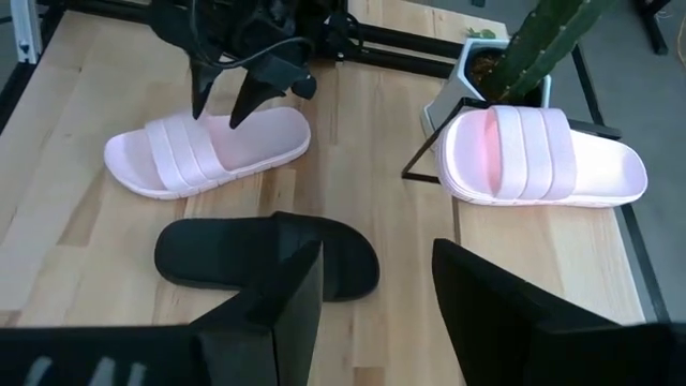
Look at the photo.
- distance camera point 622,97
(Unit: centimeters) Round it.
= 214
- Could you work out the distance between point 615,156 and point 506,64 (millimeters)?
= 161
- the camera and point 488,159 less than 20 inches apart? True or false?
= True
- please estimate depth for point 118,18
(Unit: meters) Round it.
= 0.53
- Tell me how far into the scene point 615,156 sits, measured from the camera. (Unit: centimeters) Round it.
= 38
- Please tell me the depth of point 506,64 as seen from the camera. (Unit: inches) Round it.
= 17
